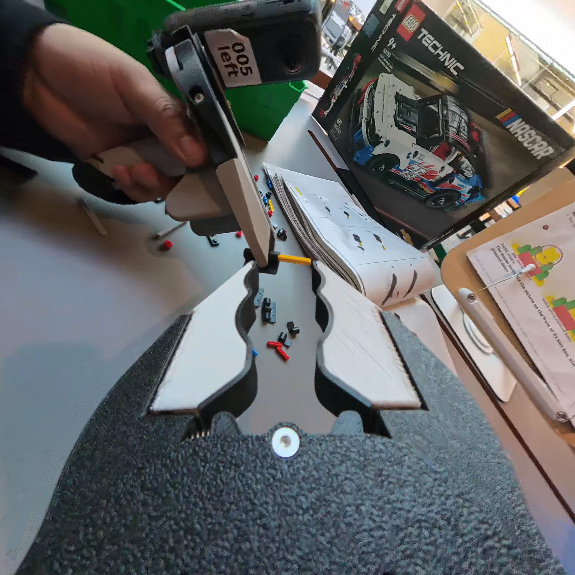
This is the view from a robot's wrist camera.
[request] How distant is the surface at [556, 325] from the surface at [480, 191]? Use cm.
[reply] Around 22.8 centimetres
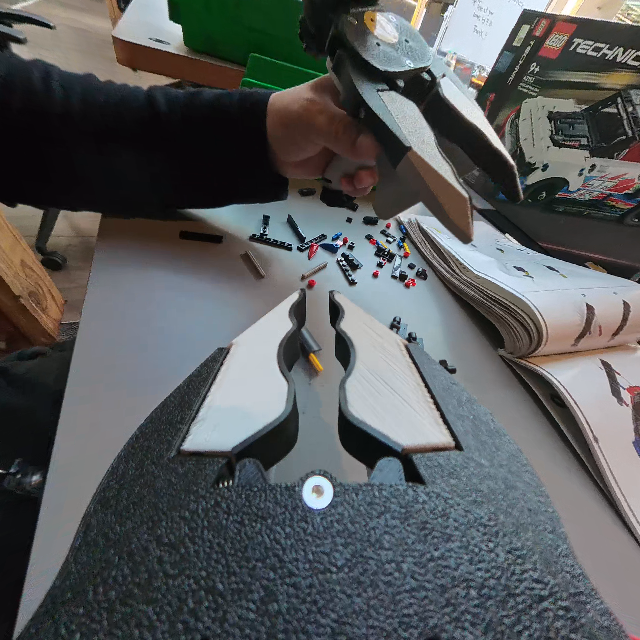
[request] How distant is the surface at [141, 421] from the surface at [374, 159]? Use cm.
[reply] Around 22.8 centimetres
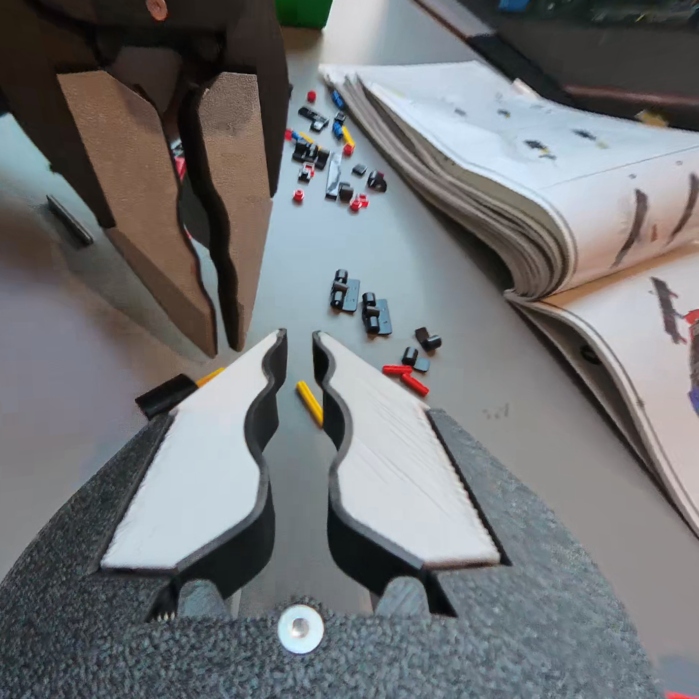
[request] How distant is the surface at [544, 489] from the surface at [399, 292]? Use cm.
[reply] Around 12.8 centimetres
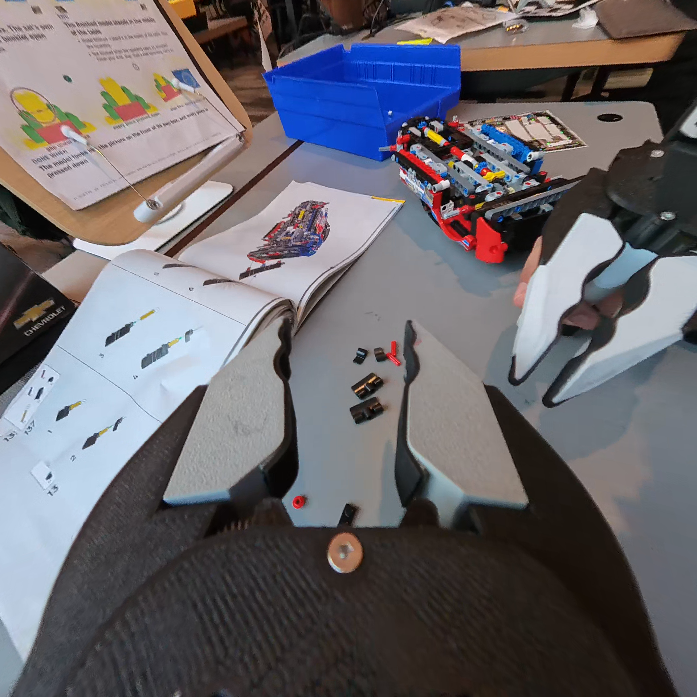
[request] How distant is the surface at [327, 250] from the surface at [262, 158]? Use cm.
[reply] Around 35.6 centimetres
